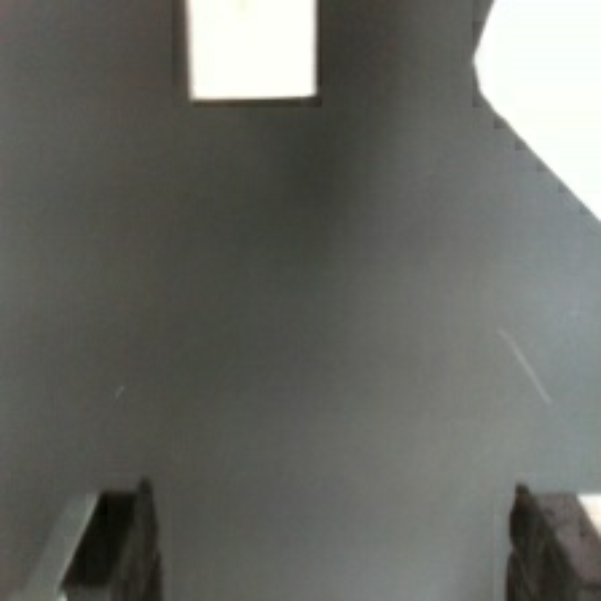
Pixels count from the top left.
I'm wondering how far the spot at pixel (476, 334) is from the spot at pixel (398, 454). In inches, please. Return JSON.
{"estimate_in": 1.4}

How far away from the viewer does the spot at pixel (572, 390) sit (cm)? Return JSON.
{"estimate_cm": 14.9}

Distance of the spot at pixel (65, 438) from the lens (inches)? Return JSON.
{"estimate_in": 6.0}

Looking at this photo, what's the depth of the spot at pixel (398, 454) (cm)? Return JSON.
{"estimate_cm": 15.3}

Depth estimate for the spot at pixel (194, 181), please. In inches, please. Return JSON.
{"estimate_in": 5.5}

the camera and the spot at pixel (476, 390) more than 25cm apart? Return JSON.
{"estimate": false}

